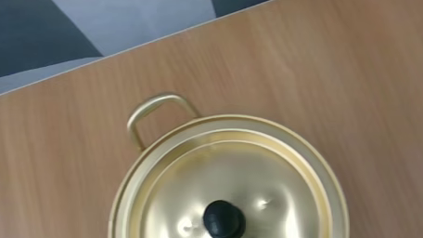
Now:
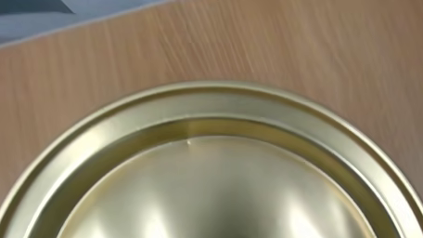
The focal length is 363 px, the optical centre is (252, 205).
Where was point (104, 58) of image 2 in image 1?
[129, 77]
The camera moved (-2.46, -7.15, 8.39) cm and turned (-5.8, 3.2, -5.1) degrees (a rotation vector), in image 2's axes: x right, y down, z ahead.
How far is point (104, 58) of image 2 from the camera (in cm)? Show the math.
Same point in image 1: (129, 77)
Lens distortion: small
With the camera's turn undone = (129, 77) rotated by (5.8, -3.2, 5.1) degrees = (114, 19)
Disparity in y = 19 - 58 = -39 px
Pixels from centre = 19 - 205 = -186 px
Depth = (focal length * move down - pixels from centre * move ahead) / disparity = (363 * (-7.15) - (-186) * 8.39) / (-39) = (-2595.45 - (-1560.54)) / (-39) = -1034.91 / (-39) = 26.5 cm
